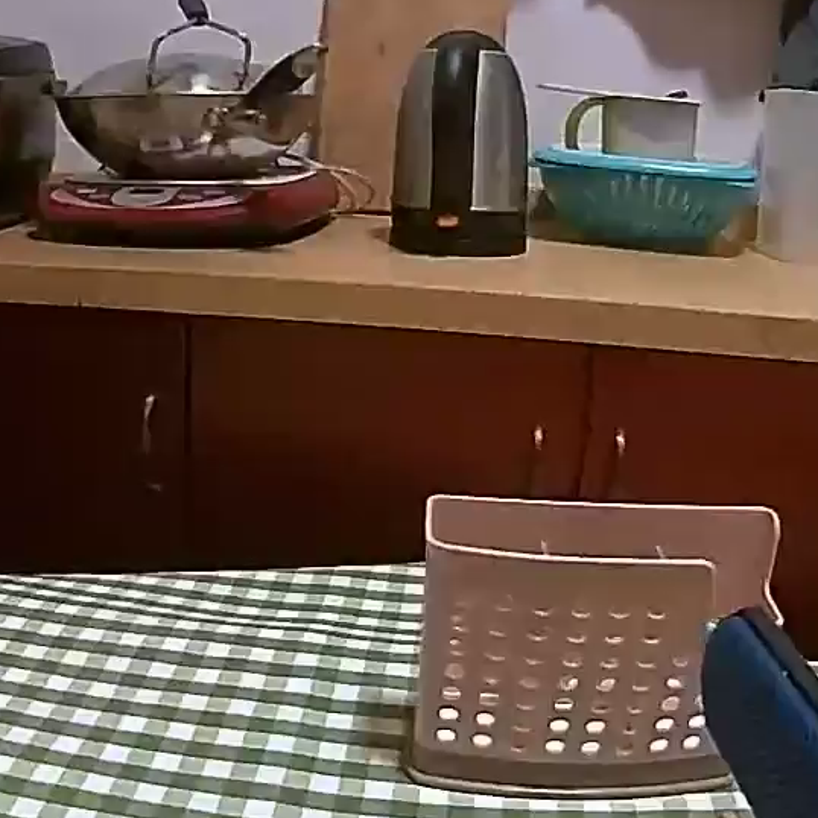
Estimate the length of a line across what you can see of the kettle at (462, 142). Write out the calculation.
Physical span ≈ 14.1 cm
Endpoints: (396, 140), (528, 145)
Span in the image = sqrt((528 - 396)^2 + (145 - 140)^2) = 132 px
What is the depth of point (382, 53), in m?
1.27
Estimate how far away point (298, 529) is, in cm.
89.2
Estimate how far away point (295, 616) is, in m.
0.64
